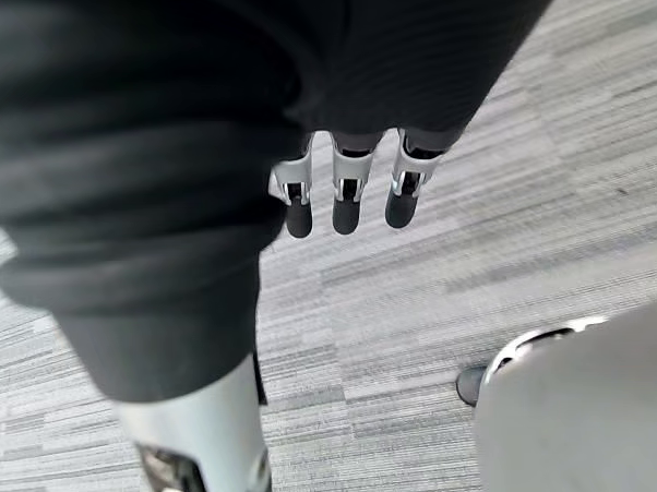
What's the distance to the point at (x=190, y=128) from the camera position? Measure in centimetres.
4.8 cm
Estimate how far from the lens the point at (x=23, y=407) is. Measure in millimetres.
866 mm
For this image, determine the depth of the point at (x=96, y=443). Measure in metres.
0.750 m
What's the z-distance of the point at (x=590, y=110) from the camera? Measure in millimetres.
546 mm
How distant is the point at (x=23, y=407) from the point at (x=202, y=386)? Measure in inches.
47.8 in
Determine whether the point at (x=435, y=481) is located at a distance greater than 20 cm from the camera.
yes
